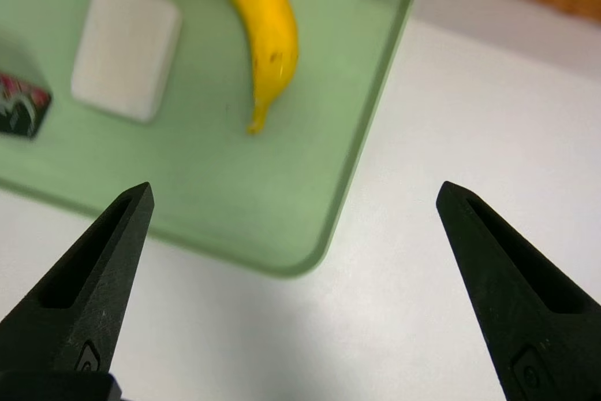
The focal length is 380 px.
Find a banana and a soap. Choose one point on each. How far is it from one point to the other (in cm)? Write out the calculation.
Banana: at (270, 58), depth: about 26.0 cm
Soap: at (131, 26), depth: about 26.0 cm
Difference across the image: about 9.9 cm
Depth difference = 26.0 - 26.0 = 0.0 cm
Straight-line distance = sqrt(difference across the image^2 + depth difference^2) = sqrt(9.9^2 + 0.0^2) = 9.9 cm
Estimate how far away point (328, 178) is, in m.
0.298
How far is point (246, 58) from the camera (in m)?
0.289
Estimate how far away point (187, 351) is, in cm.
31.1
